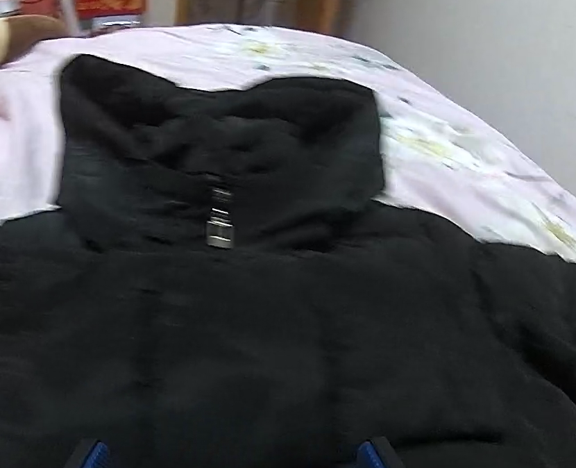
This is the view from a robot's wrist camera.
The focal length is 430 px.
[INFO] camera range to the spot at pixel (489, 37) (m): 1.413
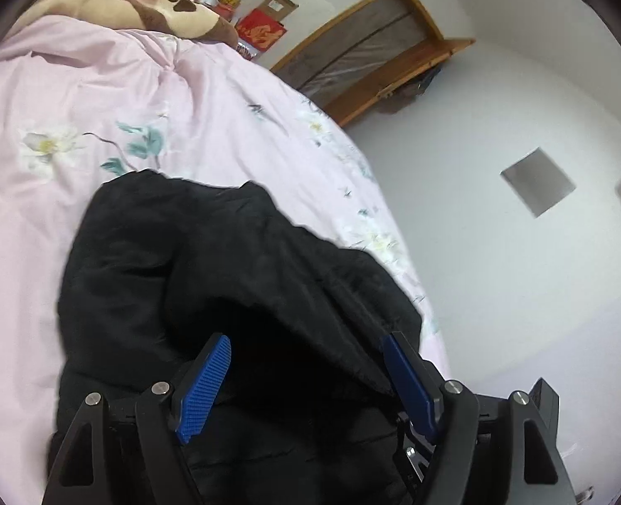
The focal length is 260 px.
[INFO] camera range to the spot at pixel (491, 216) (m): 1.197
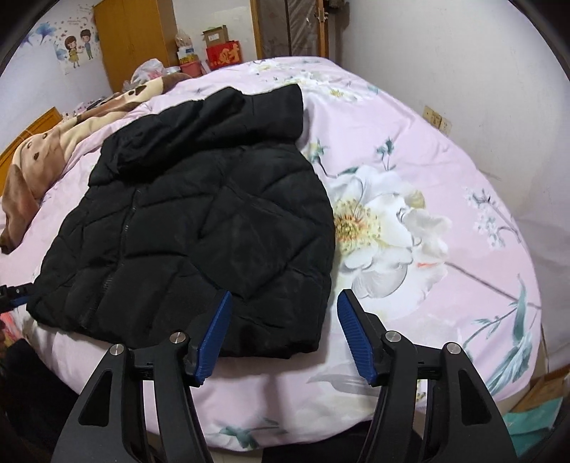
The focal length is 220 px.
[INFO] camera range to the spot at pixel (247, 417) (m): 0.122
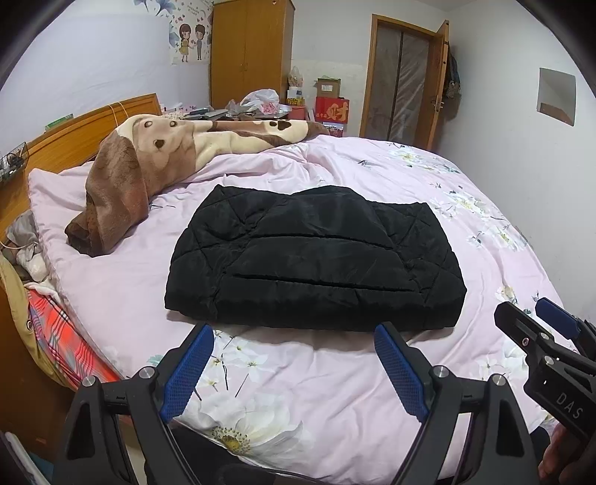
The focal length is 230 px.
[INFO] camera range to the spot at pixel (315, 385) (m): 0.271
